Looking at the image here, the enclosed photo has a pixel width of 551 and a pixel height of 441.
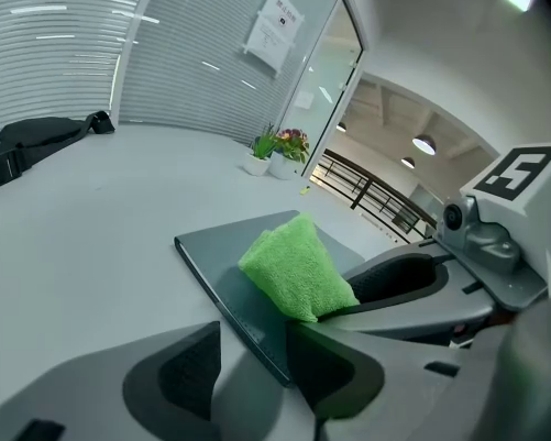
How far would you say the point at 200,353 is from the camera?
0.184ft

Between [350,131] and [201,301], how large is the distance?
6475 millimetres

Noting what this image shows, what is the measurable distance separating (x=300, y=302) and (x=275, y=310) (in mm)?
39

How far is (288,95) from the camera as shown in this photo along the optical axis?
1.135 metres

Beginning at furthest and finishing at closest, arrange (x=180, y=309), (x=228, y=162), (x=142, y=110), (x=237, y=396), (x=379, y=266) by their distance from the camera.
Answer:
(x=142, y=110) > (x=228, y=162) > (x=379, y=266) > (x=180, y=309) > (x=237, y=396)

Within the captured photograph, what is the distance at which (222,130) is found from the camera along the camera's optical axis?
2.972 feet

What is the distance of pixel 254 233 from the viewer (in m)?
0.183

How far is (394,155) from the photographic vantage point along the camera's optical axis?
451.4 cm

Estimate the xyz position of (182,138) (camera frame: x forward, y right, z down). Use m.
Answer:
(0.520, -0.326, -0.311)

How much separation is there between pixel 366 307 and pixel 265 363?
7.2 centimetres

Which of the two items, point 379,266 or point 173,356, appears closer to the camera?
point 173,356

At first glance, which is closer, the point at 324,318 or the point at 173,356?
the point at 173,356

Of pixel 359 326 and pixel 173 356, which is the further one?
pixel 359 326

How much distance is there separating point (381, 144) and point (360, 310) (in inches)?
241.79

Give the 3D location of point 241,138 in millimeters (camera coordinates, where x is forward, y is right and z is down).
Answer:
(1054, -214, -558)

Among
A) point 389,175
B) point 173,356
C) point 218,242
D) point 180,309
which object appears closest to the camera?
point 173,356

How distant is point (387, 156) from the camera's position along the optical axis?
4657 millimetres

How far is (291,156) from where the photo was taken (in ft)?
1.501

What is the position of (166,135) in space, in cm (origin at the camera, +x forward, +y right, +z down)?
(47.6, -36.3, -30.8)

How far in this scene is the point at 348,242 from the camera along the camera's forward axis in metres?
0.324

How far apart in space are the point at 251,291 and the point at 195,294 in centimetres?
4.3

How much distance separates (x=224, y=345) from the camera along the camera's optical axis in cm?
8.5

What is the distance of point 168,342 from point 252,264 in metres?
0.056
